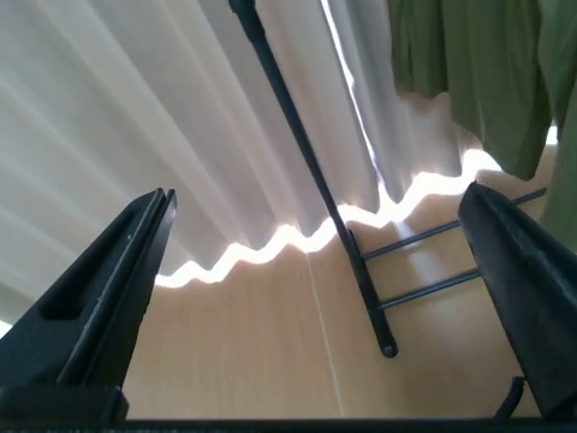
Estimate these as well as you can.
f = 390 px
(1) Checking: how far is point 248,328 from my camera right now?
Solution: 1.152 meters
(2) For this image, is the camera closer to point 445,170 or not, when compared with point 396,101?
Solution: no
(3) How much distance separates the camera from point 72,160?
Solution: 0.912 meters
(4) Does point 384,230 lie farther from the camera than point 55,141?
Solution: yes
(5) Measure point 301,303 to point 384,230, straight line.
Solution: 0.326 meters
(6) How far apart are point 72,160 and point 55,141 in real space, point to point?
Solution: 0.059 meters
